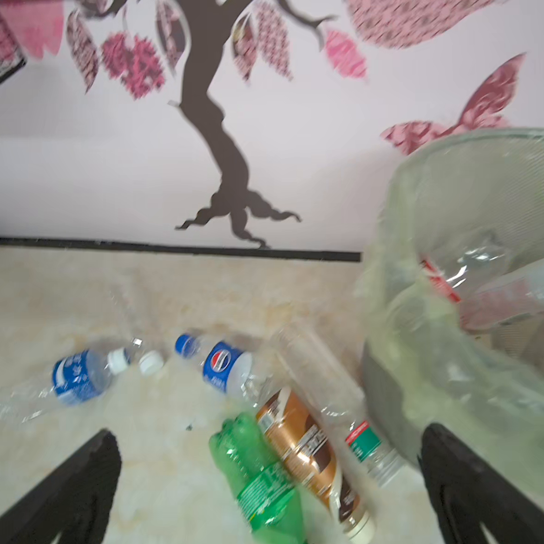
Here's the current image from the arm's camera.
> To point directly at the green bottle located at column 255, row 475, which way does the arm need to shift in the wrist camera view, upward or downward?
Camera frame says down.
> To point directly at the brown bottle located at column 299, row 444, which way does the arm need to shift in the wrist camera view, upward or downward?
Camera frame says down.
> Which way is the brown bottle located at column 299, row 444, left or right of the gripper jaws?
right
> Right or left: which way to slide the gripper toward the green bottle located at column 255, row 475?
From what I can see, left.
